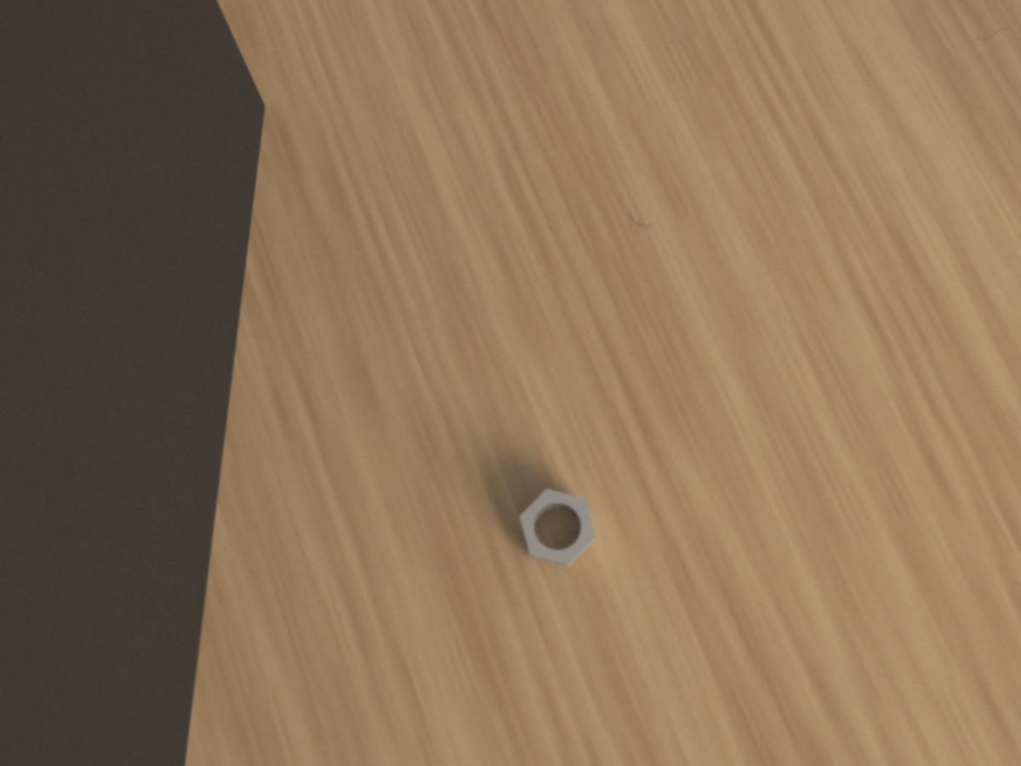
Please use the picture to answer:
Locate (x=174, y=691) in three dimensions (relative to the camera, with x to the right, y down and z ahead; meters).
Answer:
(-0.060, 0.055, 0.184)

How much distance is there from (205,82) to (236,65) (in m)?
0.020

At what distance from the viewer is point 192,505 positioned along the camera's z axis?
19.0 cm

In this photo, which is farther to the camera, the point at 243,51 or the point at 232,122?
the point at 243,51

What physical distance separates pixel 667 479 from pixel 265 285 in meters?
0.092

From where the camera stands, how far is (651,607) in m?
0.198

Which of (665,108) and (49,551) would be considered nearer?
(49,551)

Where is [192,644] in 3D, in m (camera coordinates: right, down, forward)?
(-0.059, 0.049, 0.193)

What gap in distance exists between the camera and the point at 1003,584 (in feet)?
0.648

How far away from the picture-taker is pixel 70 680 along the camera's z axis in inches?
5.59

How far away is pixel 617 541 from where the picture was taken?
0.660 feet

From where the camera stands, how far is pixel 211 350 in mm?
198

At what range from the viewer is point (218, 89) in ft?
0.645

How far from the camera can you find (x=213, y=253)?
0.646 feet

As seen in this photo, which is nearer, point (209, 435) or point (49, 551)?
point (49, 551)

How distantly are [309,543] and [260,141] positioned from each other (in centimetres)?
8.9

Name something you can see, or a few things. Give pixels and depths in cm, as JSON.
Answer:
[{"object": "nut", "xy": [564, 504], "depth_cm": 19.7}]

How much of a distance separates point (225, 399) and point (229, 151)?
1.93 inches
